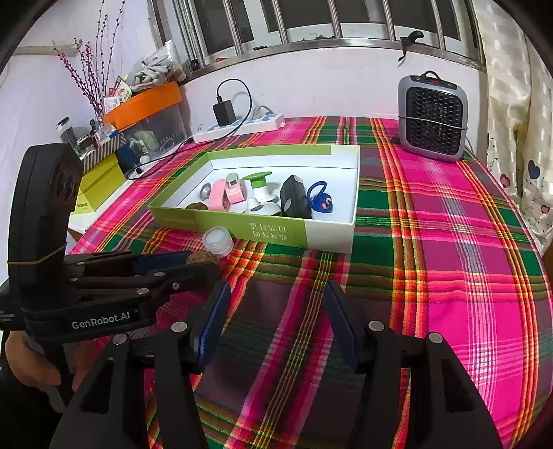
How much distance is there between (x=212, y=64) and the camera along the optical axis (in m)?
0.479

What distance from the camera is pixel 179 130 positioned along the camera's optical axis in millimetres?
605

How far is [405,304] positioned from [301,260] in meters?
0.092

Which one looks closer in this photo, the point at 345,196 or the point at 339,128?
the point at 345,196

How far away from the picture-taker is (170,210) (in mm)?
222

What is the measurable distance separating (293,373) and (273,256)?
0.332 feet

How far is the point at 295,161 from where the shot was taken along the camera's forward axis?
0.938 ft

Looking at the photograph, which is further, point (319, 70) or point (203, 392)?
point (319, 70)

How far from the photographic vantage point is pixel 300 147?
0.879 ft

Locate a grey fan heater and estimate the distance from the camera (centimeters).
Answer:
(432, 118), 21.6 centimeters

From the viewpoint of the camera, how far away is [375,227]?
0.185 metres

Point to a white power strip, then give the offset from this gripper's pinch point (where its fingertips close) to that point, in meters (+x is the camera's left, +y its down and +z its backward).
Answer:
(265,124), offset (0.025, -0.290, -0.327)

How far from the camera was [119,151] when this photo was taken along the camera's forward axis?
20.19 inches

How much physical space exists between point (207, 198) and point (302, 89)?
1.377 ft

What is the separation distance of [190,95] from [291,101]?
349 millimetres

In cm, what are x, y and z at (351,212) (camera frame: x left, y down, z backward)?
(-7.7, -1.9, -20.4)

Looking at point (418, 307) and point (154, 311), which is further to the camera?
point (418, 307)

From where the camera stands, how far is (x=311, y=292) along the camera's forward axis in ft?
0.501

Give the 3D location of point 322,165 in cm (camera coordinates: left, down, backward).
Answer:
(-6.4, -9.0, -27.5)
